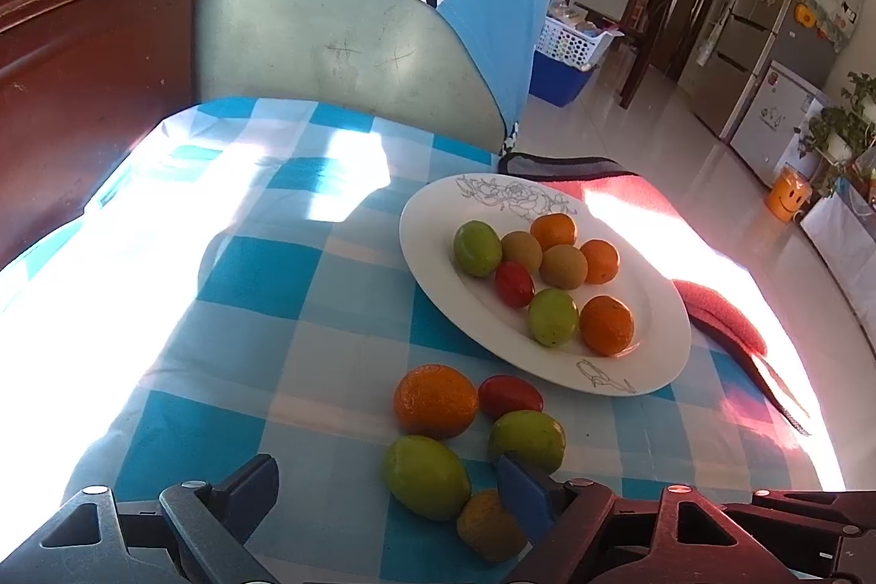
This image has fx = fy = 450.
What distance is the red tomato at column 513, row 281 from the camera at? (Unit: inches) Roughly is fine. -> 9
I'm trying to figure out if the small orange at column 436, row 402 or the white plate is closer to the camera. Which? -> small orange
